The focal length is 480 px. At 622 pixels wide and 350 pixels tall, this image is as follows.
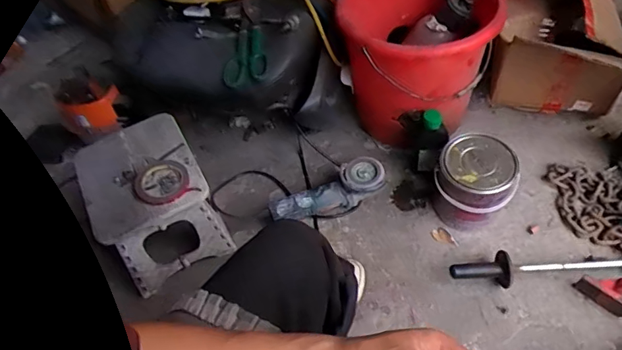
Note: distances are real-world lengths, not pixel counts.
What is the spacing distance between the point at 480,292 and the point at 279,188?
1.839 ft

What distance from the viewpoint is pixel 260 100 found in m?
1.191

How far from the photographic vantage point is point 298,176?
129.0 centimetres

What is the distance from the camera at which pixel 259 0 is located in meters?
1.220

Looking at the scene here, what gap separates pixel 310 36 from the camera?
123.1 cm

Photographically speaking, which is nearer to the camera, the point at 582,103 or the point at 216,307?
the point at 216,307

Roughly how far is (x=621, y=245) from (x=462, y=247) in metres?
0.343

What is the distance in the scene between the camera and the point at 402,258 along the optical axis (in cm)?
108.0

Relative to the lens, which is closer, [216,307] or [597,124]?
[216,307]

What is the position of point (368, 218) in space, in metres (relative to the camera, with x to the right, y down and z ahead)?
(0.143, 0.107, 1.185)

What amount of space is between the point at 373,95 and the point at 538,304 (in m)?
0.592

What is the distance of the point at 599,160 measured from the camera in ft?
3.990

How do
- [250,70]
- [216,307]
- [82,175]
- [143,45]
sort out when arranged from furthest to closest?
1. [143,45]
2. [250,70]
3. [82,175]
4. [216,307]

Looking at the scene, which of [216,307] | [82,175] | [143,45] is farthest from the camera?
[143,45]

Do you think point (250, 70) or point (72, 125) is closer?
point (250, 70)

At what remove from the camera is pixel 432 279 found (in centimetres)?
105.7

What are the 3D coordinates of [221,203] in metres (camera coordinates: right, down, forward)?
(-0.237, 0.075, 1.257)

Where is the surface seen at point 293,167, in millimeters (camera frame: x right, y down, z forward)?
(-48, -21, 1301)

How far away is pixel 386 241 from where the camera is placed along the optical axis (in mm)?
1133

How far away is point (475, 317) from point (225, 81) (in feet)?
2.476

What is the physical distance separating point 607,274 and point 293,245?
801 mm

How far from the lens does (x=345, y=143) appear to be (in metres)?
1.374

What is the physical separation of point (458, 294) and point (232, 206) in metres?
0.595
